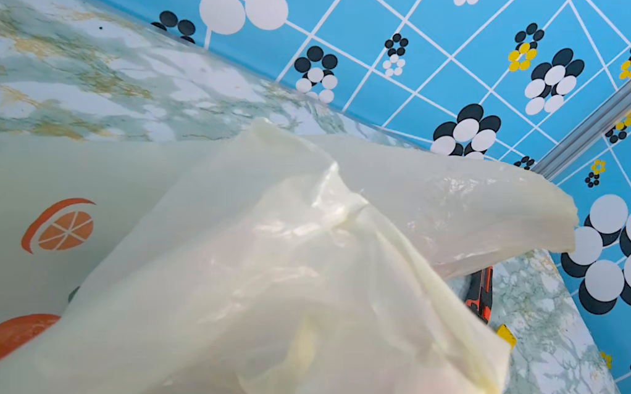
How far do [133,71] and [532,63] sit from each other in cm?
61.6

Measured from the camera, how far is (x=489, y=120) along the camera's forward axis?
0.771 m

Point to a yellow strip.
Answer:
[504, 334]

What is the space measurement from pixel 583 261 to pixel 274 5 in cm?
73.1

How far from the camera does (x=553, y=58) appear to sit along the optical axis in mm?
680

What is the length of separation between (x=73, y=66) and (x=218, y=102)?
5.39 inches

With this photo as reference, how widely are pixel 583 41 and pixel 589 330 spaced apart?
0.521 metres

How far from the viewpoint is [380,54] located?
64.9 centimetres

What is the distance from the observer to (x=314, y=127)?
1.998 ft

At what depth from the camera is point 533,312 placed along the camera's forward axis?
24.35 inches

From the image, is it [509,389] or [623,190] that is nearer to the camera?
[509,389]

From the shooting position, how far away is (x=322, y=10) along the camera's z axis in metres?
0.594

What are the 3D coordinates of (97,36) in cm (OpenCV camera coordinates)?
(-21.8, -15.7, 49.8)

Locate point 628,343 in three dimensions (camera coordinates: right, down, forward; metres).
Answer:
(0.578, 0.256, 0.659)

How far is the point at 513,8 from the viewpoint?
611mm

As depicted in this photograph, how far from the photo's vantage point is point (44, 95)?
424 mm

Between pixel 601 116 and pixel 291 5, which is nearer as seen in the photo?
pixel 291 5

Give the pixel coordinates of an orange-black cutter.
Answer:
[481,291]

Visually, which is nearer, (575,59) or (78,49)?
(78,49)
